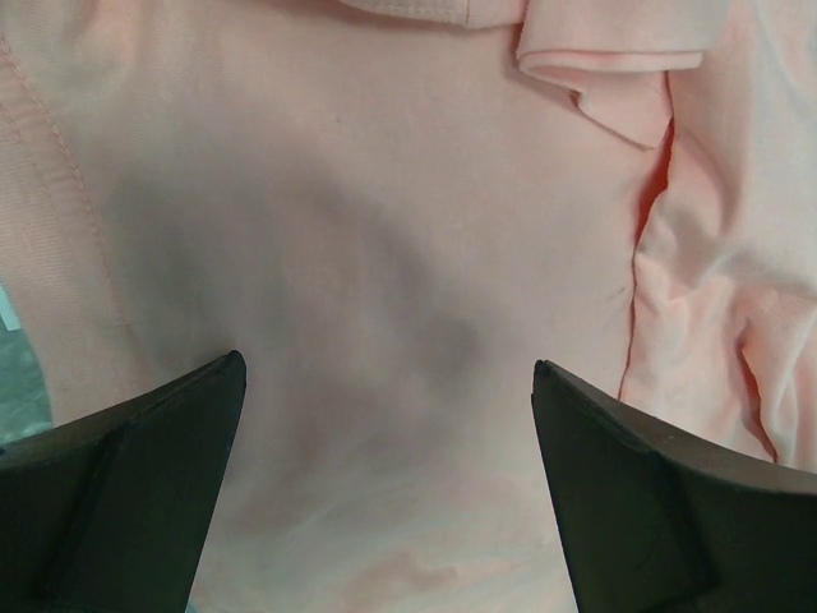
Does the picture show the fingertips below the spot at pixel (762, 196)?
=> Yes.
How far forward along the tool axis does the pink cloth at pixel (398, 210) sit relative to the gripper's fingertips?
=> 2.0 inches more.
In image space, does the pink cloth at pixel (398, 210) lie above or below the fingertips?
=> The pink cloth at pixel (398, 210) appears above the fingertips in the image.
